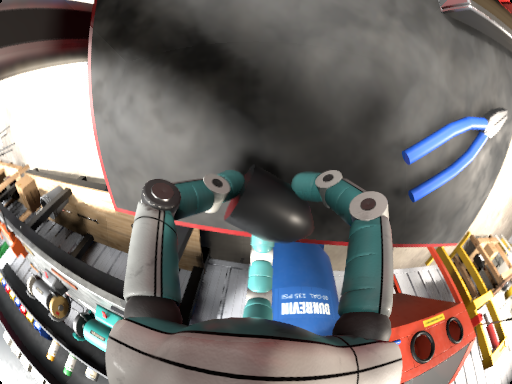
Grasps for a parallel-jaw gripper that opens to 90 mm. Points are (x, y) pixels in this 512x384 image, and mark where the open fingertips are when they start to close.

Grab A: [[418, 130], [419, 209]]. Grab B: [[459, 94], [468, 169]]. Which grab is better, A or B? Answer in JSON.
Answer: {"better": "B", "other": "off_balance"}

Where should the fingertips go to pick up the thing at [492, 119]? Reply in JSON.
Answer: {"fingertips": [[458, 102], [461, 172]]}

